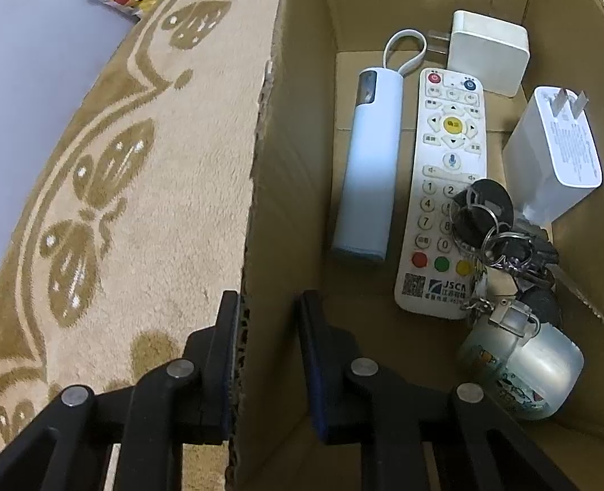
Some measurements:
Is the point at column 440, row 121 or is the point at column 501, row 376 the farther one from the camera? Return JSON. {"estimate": "point at column 440, row 121"}
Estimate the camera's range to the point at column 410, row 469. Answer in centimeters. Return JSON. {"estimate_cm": 5.2}
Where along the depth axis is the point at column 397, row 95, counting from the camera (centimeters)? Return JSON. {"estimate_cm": 17.4}
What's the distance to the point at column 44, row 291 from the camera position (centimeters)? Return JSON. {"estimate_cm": 25.6}
